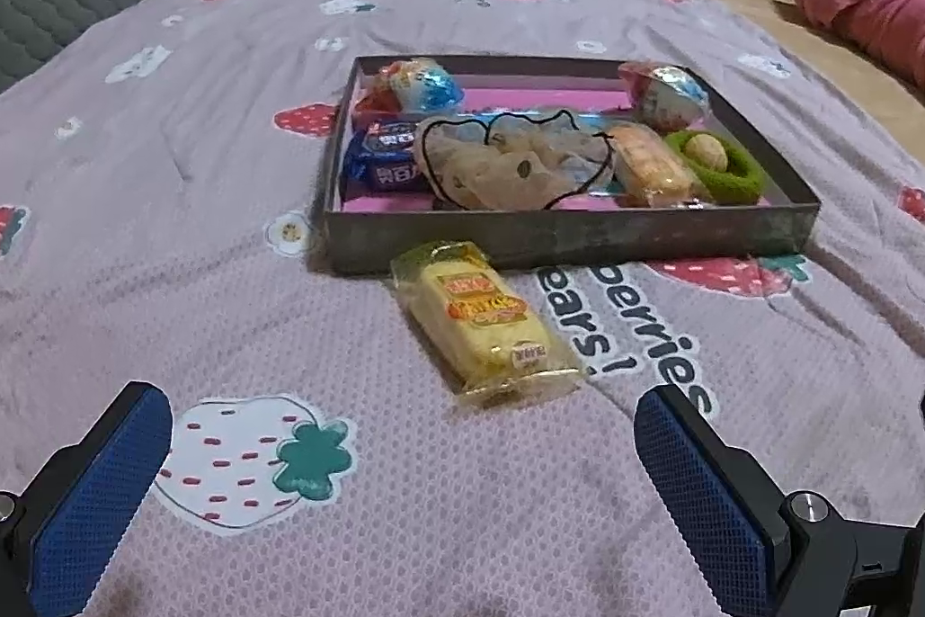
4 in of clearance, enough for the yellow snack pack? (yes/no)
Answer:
yes
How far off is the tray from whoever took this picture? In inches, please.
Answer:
11.1
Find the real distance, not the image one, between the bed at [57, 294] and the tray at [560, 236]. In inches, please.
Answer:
10.5
